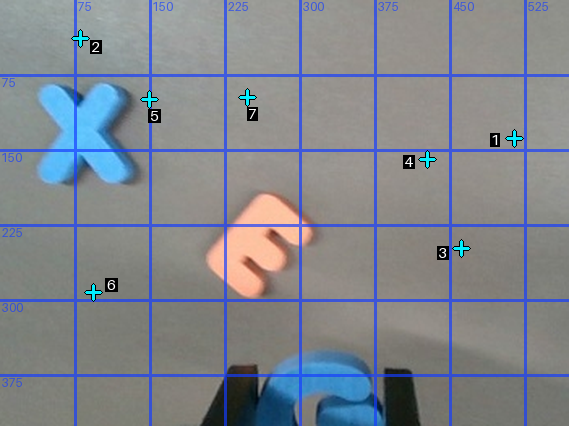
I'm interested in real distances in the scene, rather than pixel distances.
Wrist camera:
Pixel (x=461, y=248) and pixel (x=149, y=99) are 113 mm apart.
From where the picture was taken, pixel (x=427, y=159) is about 200 mm away.
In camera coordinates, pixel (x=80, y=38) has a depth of 211 mm.
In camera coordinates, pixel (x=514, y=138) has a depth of 195 mm.
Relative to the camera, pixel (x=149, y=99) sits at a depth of 211 mm.
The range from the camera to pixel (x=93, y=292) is 223 mm.
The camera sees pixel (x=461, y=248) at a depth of 202 mm.
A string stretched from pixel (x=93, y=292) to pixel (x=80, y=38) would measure 85 mm.
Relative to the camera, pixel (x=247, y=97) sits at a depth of 206 mm.
